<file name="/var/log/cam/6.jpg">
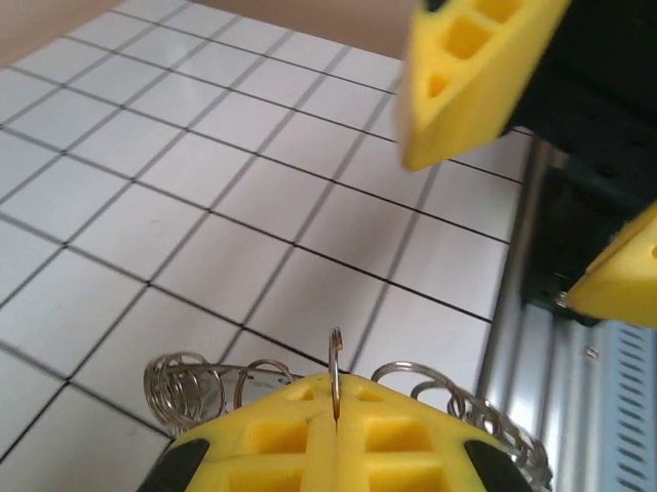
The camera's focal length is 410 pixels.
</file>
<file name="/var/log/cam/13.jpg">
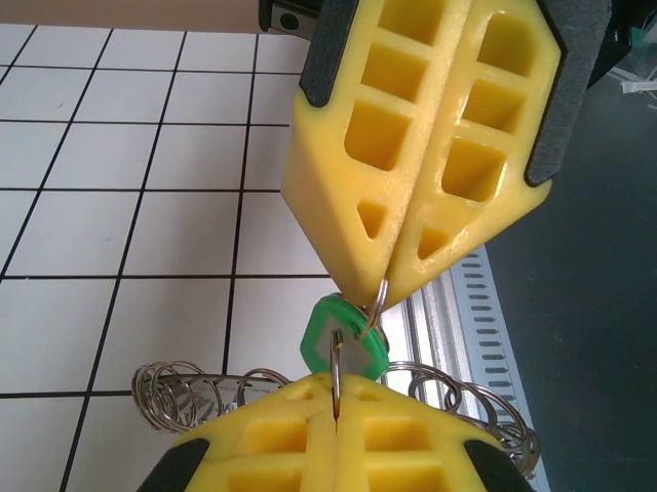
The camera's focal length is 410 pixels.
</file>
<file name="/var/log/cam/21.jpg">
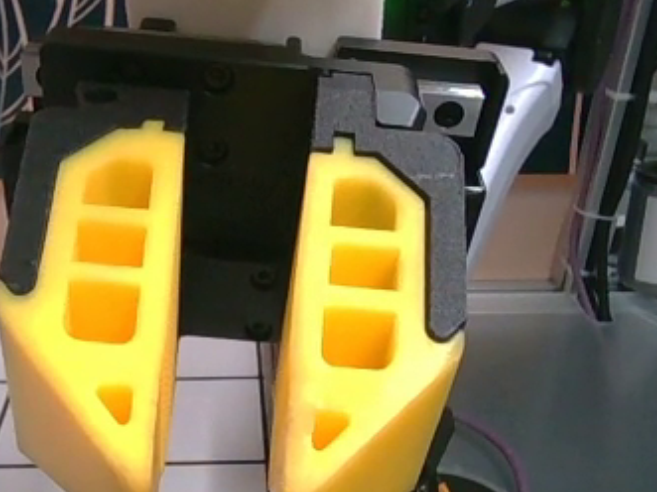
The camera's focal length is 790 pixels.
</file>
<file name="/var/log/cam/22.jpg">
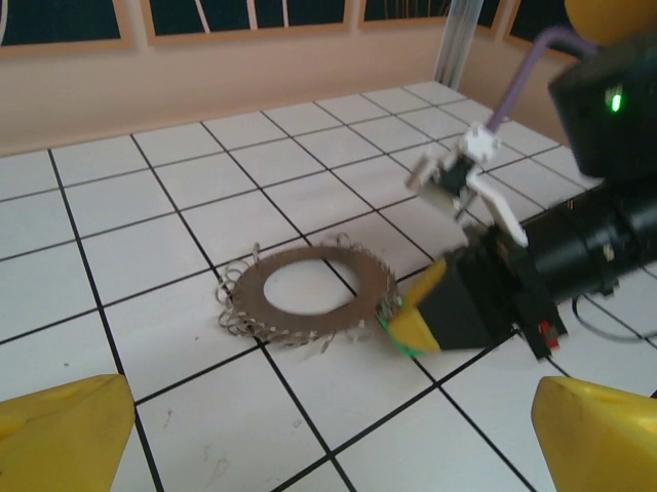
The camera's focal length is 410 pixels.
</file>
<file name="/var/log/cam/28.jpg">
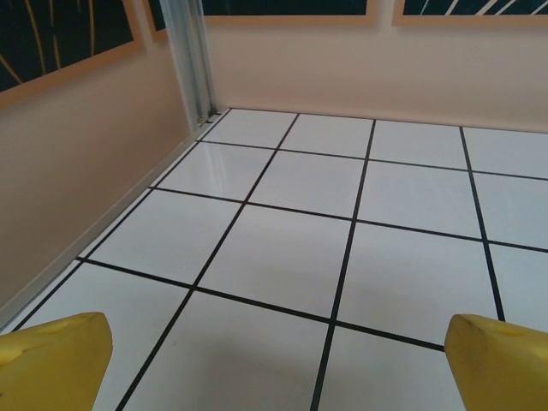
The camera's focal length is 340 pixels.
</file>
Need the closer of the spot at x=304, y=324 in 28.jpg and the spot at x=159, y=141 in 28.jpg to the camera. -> The spot at x=304, y=324 in 28.jpg.
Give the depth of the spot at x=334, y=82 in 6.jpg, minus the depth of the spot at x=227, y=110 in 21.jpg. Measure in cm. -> 43 centimetres.
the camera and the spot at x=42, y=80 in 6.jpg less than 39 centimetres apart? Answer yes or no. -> No.
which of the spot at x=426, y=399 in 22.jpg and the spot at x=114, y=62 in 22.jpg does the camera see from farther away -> The spot at x=114, y=62 in 22.jpg.
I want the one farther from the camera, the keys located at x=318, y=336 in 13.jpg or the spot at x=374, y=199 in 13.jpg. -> The keys located at x=318, y=336 in 13.jpg.
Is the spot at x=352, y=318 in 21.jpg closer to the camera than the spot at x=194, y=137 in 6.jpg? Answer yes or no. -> Yes.
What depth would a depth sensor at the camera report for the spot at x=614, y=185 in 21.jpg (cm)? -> Approximately 73 centimetres.
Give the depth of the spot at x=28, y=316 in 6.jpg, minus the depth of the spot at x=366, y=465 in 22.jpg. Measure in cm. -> 8 centimetres.
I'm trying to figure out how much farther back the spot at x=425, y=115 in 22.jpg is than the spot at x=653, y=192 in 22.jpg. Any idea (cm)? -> Approximately 47 centimetres.
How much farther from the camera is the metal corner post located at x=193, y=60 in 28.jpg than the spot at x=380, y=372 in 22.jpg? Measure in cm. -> 16 centimetres.
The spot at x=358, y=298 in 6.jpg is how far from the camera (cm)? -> Approximately 38 centimetres.
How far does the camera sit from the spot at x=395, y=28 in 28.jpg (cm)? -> Approximately 40 centimetres.
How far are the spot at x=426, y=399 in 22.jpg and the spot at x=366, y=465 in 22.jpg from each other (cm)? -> Approximately 7 centimetres.
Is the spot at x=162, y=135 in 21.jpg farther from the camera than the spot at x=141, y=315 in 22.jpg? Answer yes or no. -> No.
